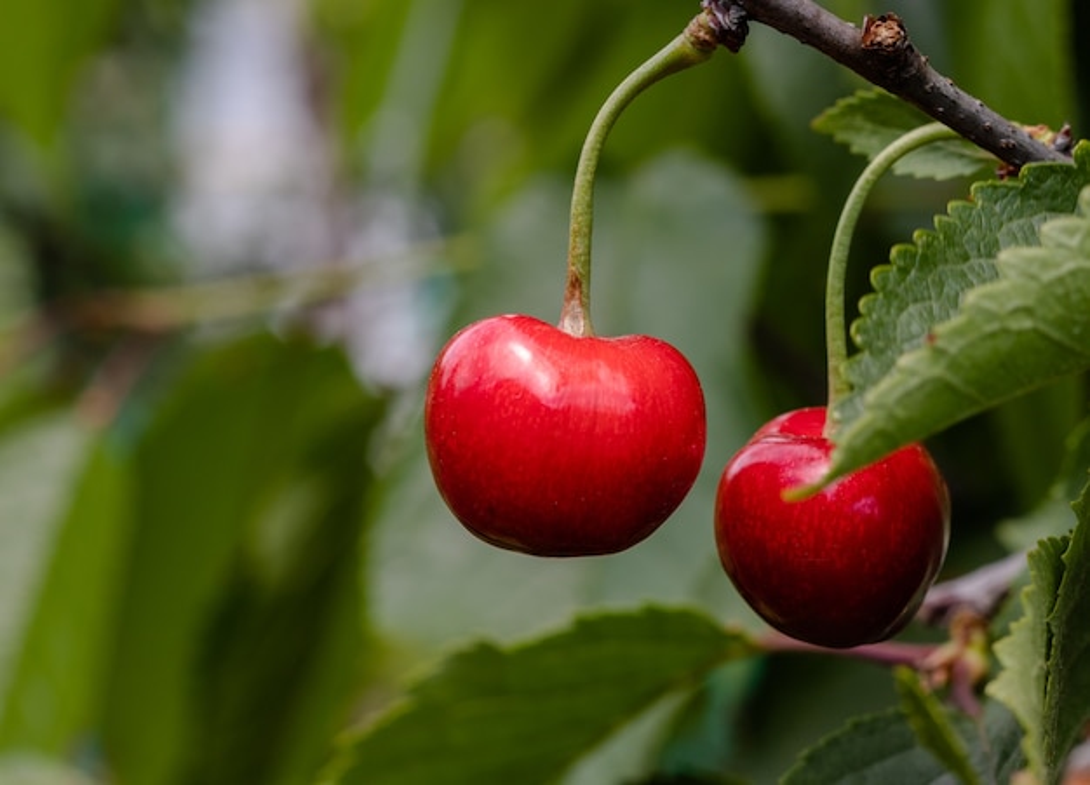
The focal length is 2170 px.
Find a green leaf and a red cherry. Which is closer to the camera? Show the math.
Green leaf: pixel (888, 126), depth ≈ 19.9 cm
Red cherry: pixel (561, 434), depth ≈ 17.7 cm
Comparison: 17.7 < 19.9
Closer to the camera: red cherry
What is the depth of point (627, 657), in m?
0.240
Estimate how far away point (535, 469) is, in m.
0.177
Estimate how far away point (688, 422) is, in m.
0.182
